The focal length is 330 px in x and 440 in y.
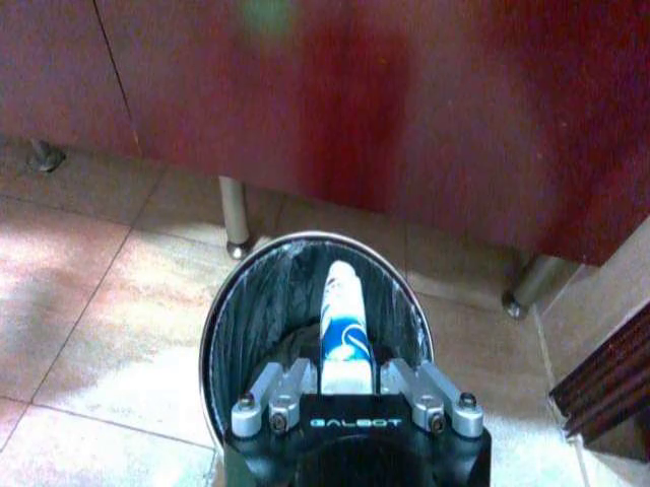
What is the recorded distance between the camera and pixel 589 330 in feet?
1.88

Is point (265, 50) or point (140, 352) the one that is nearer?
point (265, 50)

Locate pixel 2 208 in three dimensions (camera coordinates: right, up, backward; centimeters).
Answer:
(-67.8, 7.0, -68.2)

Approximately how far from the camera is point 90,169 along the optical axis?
29.94 inches

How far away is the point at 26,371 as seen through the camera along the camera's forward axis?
21.07 inches

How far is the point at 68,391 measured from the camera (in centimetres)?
52.8

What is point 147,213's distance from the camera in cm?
72.1

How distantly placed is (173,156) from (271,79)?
206mm

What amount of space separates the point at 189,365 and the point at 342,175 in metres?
0.36

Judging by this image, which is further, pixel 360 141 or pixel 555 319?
pixel 555 319

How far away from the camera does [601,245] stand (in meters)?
0.52

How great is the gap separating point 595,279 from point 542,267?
86mm

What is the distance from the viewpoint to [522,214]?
0.51m

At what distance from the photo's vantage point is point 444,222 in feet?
1.77

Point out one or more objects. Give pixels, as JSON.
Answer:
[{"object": "trash bin", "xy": [243, 316]}]

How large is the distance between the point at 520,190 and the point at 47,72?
2.256ft

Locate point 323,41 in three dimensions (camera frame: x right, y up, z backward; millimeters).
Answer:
(-7, 190, -393)
